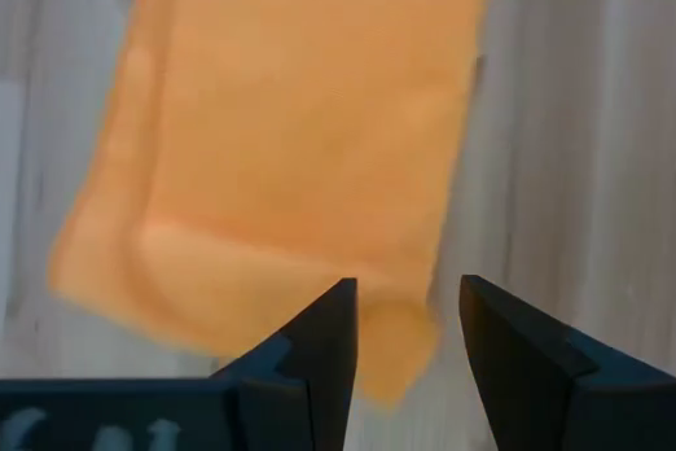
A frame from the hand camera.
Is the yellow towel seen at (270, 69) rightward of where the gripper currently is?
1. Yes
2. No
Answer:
2
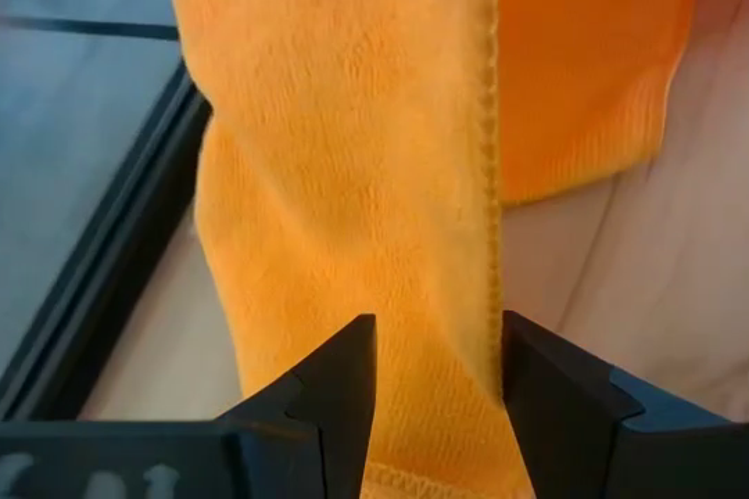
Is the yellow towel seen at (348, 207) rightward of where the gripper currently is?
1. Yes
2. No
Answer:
2
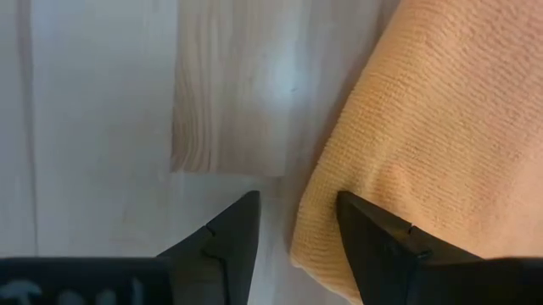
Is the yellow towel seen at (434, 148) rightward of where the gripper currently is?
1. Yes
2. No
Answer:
1
